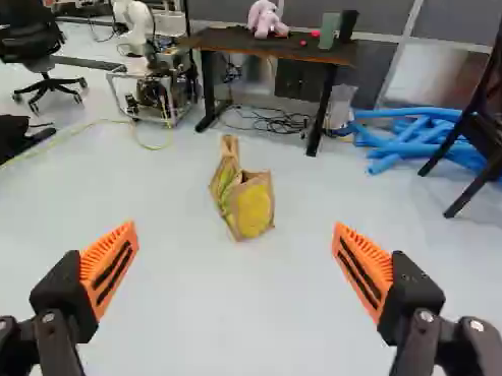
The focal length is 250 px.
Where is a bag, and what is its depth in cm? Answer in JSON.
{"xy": [242, 193], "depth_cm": 105.9}
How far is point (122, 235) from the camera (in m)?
0.158
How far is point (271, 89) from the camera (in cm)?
215.8
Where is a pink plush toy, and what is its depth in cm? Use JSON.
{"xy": [263, 18], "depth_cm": 159.7}
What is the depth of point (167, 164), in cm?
164.2
